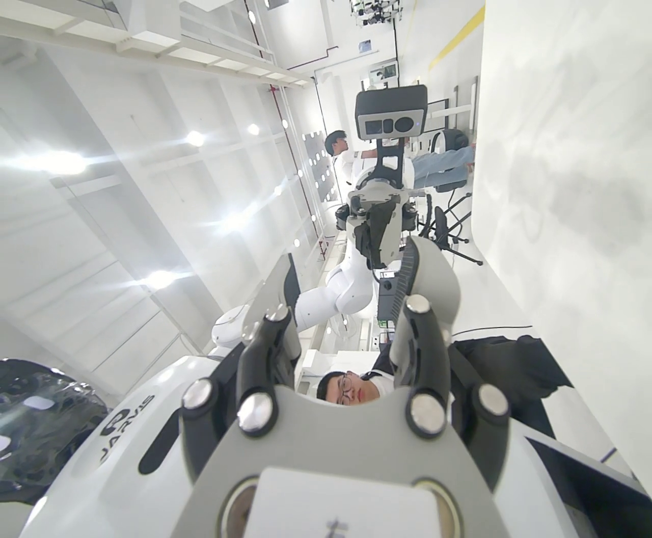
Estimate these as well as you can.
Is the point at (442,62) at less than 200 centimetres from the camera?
no
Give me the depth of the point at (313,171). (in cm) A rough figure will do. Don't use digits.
seven hundred ten centimetres
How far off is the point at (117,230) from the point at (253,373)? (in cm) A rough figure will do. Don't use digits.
five hundred two centimetres
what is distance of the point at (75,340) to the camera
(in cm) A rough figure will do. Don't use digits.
three hundred twenty-three centimetres
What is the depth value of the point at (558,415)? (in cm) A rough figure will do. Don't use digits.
one hundred twenty-one centimetres
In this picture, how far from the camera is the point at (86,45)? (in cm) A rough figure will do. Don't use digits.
three hundred seventeen centimetres
